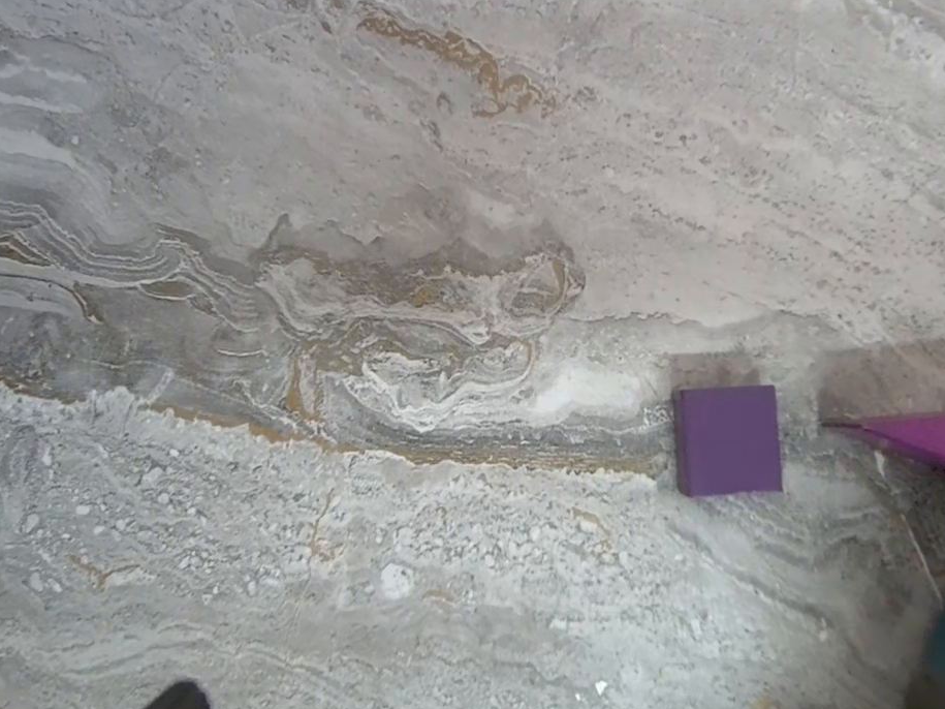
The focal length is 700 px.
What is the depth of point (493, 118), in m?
0.23
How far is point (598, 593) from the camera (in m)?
0.21
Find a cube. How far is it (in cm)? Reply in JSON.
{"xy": [727, 440], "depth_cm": 20.6}
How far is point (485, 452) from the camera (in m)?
0.22
